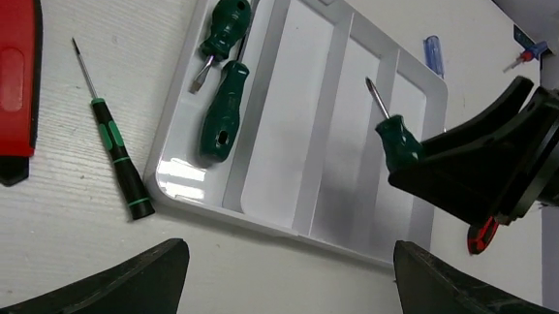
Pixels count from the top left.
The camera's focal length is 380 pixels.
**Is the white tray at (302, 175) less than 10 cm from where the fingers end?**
No.

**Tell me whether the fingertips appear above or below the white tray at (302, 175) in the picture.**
Below.

